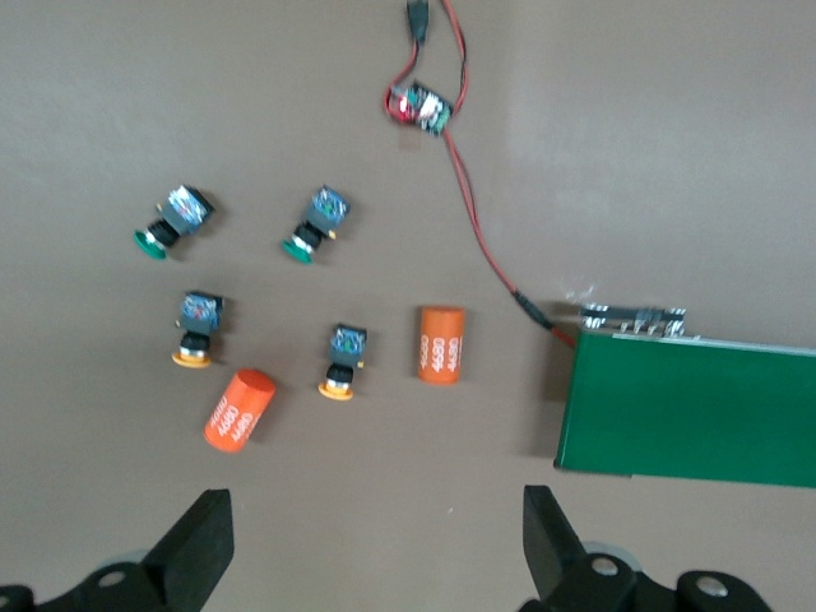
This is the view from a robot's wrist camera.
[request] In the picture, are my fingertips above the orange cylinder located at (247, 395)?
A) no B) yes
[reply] A
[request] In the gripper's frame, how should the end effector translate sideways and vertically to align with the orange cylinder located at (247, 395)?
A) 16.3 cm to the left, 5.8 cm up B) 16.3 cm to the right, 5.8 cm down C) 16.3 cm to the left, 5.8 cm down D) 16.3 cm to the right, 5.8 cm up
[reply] C
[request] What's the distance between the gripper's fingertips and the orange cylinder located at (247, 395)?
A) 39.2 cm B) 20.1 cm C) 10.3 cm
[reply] A
